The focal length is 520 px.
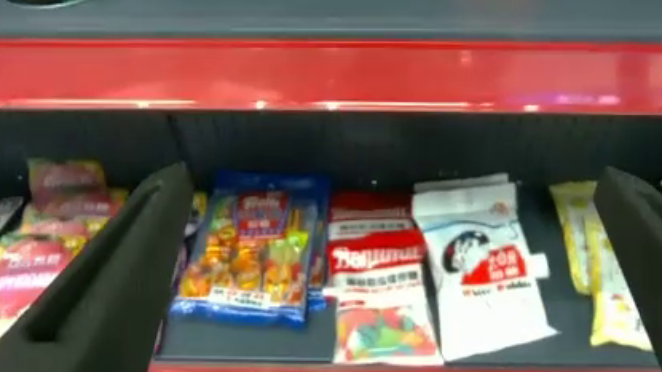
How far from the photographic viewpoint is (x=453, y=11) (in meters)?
0.313

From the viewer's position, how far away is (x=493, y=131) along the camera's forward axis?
702 millimetres

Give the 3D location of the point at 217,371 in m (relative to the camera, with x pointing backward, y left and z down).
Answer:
(-0.592, 0.129, 0.211)

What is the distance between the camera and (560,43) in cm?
29.0

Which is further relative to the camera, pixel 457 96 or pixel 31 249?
pixel 31 249

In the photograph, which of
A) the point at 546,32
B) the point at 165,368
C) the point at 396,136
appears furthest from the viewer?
the point at 396,136

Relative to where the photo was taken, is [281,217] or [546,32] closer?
[546,32]

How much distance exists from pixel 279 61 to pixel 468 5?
121 millimetres

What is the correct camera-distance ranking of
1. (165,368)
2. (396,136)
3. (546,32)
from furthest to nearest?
(396,136) → (165,368) → (546,32)

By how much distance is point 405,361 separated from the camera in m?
0.583

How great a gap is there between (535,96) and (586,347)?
0.417m

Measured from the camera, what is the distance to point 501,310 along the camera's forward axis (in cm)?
59.9

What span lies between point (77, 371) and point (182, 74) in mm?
255

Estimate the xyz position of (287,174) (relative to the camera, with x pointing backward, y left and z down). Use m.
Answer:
(-0.757, 0.062, -0.014)

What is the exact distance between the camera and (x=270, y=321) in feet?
1.996

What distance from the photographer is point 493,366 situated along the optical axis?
22.83 inches

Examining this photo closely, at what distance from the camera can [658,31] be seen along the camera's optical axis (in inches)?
11.20

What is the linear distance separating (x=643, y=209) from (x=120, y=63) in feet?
0.947

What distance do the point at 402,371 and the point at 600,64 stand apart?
412mm

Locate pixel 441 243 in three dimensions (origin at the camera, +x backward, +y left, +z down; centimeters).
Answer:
(-64.2, -13.6, 7.3)

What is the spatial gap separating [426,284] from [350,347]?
0.123 meters

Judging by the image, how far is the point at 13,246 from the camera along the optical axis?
0.678 metres

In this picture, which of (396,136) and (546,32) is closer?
(546,32)
